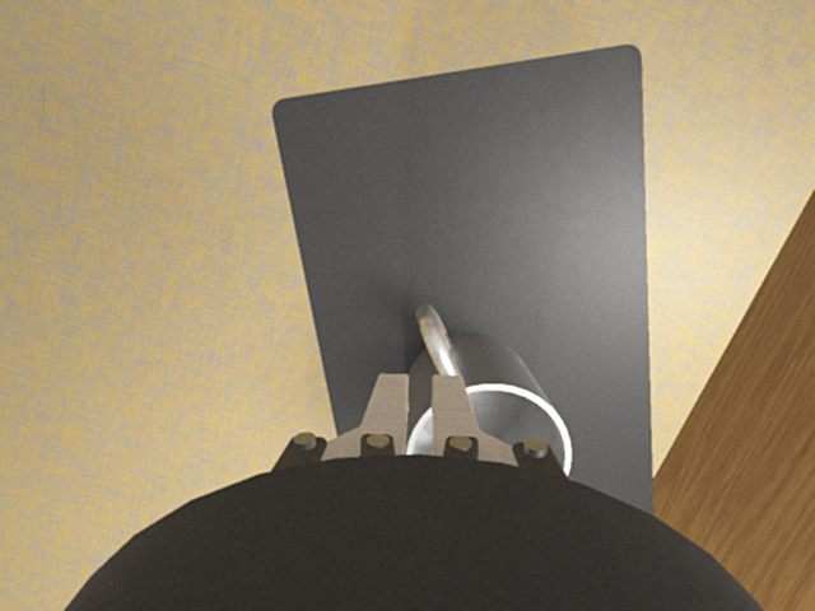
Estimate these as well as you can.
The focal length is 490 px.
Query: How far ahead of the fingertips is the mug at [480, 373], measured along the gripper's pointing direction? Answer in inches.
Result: 4.2 in.
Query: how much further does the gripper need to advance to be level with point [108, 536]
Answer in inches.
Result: 6.2 in more.
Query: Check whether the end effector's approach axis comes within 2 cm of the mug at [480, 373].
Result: no
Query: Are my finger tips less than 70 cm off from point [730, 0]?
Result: yes
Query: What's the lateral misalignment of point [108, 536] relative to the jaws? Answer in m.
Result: 0.227 m to the left, approximately.
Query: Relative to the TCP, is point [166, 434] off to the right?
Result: no
